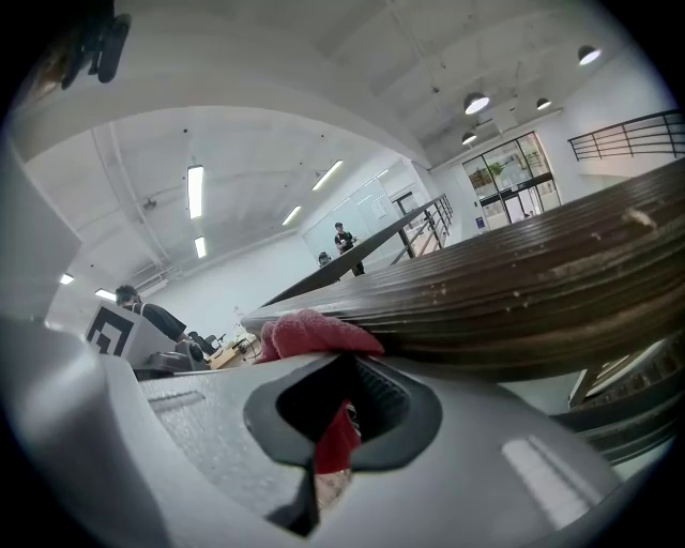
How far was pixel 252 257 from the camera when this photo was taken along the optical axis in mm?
5441

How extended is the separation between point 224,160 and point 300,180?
264.0cm

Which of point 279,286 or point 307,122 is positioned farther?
point 279,286

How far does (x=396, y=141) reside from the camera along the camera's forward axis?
7.025 feet

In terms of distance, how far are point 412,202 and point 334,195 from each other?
390.6cm

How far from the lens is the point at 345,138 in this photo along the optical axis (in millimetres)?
3561

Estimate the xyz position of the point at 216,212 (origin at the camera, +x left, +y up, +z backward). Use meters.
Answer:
(3.575, 1.543, -3.572)

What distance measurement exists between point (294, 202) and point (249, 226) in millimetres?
1917

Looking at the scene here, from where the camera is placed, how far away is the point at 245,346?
1.090 metres

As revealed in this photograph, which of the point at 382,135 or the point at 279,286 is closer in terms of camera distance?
the point at 382,135

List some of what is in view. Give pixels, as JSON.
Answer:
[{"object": "handrail", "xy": [535, 301]}, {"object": "cloth", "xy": [311, 335]}]

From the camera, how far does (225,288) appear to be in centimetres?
464.9

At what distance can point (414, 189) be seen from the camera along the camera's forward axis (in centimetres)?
610.2

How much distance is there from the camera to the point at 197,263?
4.007 meters

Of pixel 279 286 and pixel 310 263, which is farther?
pixel 310 263

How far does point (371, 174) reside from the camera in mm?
4299

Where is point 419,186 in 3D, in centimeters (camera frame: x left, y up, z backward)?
(-181.3, 209.9, -367.8)

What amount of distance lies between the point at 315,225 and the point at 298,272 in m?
2.054
